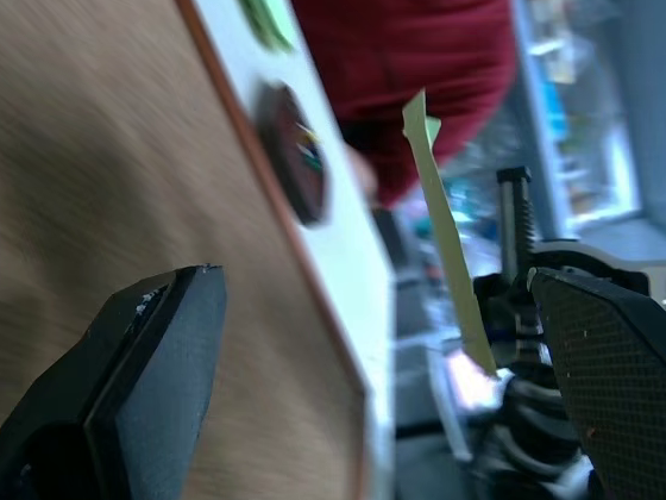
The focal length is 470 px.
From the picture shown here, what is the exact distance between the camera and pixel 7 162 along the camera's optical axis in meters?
0.102

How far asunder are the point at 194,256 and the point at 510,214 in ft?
0.387

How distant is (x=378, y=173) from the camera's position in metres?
0.874

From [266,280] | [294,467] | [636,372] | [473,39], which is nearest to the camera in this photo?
[636,372]

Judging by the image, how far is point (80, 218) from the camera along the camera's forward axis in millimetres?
118

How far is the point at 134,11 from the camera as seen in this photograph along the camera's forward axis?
17.1 centimetres

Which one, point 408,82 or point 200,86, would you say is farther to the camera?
point 408,82

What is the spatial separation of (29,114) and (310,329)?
18.1cm

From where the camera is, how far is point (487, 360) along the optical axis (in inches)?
6.66

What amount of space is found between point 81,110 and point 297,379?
0.148 metres

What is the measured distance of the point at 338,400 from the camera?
0.273m

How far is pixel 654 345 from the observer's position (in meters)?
0.067

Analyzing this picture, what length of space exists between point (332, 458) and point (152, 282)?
188 millimetres

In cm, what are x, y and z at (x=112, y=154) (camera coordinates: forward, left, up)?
(13.7, 6.6, 2.8)

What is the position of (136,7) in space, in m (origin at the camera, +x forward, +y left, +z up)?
(0.171, 0.074, 0.091)

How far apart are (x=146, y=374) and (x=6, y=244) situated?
6.0 centimetres

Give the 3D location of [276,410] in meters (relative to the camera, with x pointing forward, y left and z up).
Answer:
(0.193, 0.023, -0.066)

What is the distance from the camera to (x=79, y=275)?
0.113 m

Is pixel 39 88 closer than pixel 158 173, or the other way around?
pixel 39 88

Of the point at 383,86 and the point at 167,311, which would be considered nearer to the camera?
the point at 167,311

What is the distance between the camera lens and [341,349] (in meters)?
0.305

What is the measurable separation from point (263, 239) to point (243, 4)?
21.7 cm

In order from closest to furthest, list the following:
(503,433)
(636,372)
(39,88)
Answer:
(636,372)
(39,88)
(503,433)
